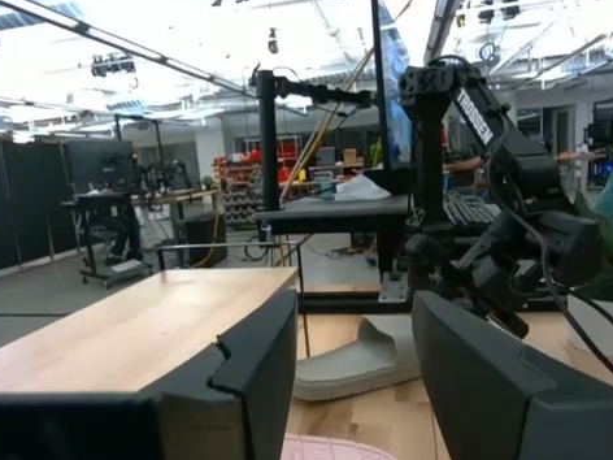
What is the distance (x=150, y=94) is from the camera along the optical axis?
4770 millimetres

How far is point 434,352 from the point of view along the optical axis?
0.289 ft

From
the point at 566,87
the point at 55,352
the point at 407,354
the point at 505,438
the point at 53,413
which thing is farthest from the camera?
the point at 566,87

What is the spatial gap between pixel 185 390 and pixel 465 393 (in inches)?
1.93

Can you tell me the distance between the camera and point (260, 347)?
72mm

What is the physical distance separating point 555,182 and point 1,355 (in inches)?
22.19

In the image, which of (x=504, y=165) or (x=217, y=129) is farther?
(x=217, y=129)

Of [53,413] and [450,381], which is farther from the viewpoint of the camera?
[450,381]

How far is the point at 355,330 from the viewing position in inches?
27.24

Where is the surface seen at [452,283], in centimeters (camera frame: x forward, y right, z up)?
(50.7, 17.9, -6.6)

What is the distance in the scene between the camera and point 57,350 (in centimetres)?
37.1

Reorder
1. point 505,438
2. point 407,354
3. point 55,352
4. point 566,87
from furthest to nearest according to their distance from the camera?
point 566,87 > point 407,354 > point 55,352 > point 505,438

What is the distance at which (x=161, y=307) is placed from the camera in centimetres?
46.2

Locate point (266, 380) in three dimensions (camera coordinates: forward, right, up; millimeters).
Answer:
(69, -6, -25)

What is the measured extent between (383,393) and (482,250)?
20.6 cm

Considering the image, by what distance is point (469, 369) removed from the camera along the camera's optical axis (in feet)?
0.241

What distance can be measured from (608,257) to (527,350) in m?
0.600

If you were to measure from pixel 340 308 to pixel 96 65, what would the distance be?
485.5 cm

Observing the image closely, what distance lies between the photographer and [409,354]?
52.2 centimetres

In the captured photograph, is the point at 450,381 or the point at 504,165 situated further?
the point at 504,165

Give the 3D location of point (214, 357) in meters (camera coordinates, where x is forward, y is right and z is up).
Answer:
(0.069, -0.015, -0.021)

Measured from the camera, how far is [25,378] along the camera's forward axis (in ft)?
1.066

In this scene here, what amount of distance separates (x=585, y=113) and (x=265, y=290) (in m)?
5.003
